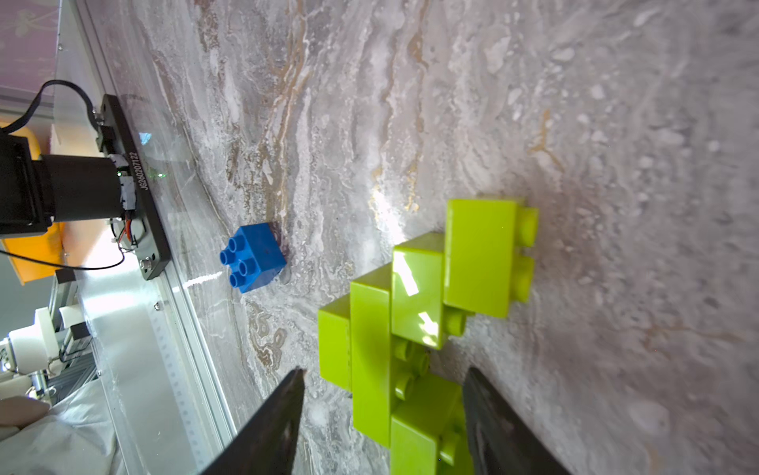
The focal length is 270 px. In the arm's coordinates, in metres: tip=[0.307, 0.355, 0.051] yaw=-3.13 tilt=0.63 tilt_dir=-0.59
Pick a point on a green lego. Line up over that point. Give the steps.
Green lego: pixel (415, 312)
Going straight down, the gripper lands at: (393, 370)
Offset right in the picture ≈ 0.010 m
Offset up in the picture ≈ 0.025 m
Picture right, in the arm's axes = (cos(yaw), sin(yaw)) = (cos(-3.13), sin(-3.13)) = (-1.000, -0.012)
Picture up, in the arm's axes = (-sin(yaw), cos(yaw)) = (0.012, -1.000)
Move = offset right · picture right + offset up · picture up = 0.010 · (-1.000, -0.012) + 0.025 · (0.012, -1.000) = (-0.010, -0.025) m
Goal = tip + move = (0.307, 0.355) + (-0.010, -0.025) = (0.297, 0.330) m
Distance to move = √((-0.010)² + (-0.025)²) = 0.027 m
Already lined up (within 0.02 m)? 0.027 ≥ 0.02, so no
